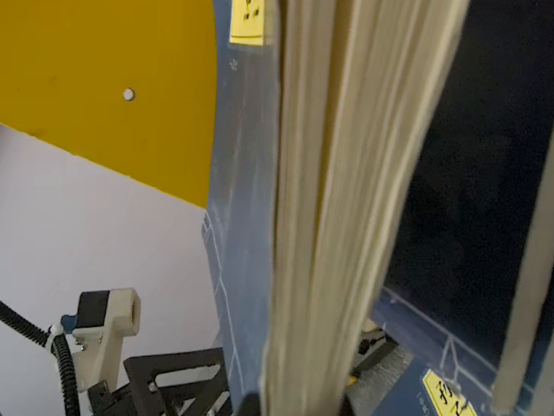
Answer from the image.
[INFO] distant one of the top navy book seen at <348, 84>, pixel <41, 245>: Pixel <41, 245>
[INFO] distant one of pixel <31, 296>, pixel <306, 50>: Pixel <31, 296>
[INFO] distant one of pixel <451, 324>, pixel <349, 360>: Pixel <451, 324>
